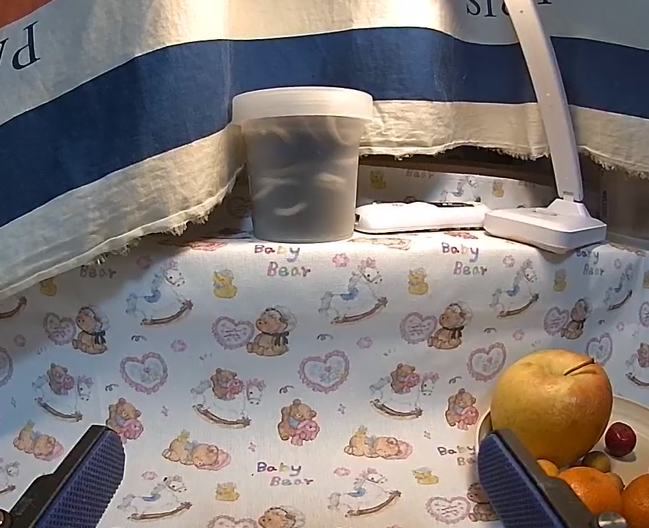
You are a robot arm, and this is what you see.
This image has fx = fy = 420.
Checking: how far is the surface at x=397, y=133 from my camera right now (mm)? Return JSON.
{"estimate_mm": 337}

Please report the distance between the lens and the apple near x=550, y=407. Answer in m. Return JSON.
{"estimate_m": 0.220}

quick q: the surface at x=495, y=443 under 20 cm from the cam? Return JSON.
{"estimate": true}

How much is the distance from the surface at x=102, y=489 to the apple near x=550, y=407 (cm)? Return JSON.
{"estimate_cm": 24.0}

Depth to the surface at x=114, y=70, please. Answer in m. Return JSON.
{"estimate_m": 0.213}

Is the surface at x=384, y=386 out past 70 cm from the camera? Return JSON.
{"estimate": false}

